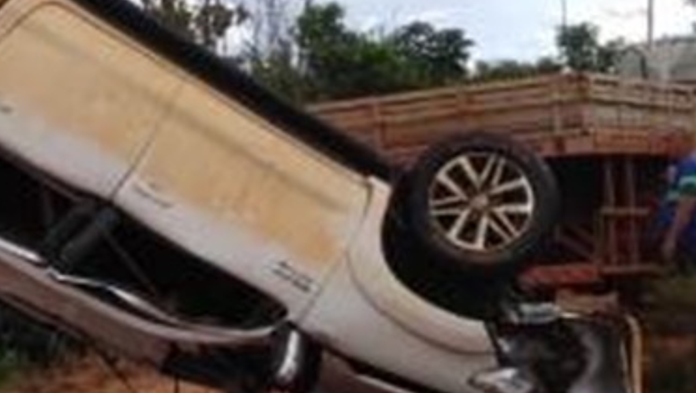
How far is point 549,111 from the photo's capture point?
11.3 meters

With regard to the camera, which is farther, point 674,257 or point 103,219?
point 674,257

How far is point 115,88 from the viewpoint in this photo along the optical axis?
27.4ft

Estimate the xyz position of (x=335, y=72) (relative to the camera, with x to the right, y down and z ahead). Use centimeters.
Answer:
(-15, -156, 2376)

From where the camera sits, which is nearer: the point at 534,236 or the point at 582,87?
the point at 534,236

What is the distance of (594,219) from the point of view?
11861 millimetres

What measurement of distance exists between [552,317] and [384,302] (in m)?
1.01

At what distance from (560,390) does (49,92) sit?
287 centimetres

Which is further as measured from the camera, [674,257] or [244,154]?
[674,257]

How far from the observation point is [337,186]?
8520 mm

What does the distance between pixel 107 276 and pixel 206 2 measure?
75.3 ft

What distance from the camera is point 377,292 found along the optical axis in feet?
27.5

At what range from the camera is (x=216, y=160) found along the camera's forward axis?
8.36 meters

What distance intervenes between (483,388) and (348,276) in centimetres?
85

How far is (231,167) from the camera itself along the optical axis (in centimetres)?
837

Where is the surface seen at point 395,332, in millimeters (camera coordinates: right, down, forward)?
(211, 602, 8416)

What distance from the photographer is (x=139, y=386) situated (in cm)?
1436

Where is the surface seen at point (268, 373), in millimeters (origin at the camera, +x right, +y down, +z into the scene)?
(-360, 802, 8569)

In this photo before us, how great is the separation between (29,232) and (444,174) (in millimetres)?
1968

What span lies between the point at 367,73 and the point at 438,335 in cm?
1449

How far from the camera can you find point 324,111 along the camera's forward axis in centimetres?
1167
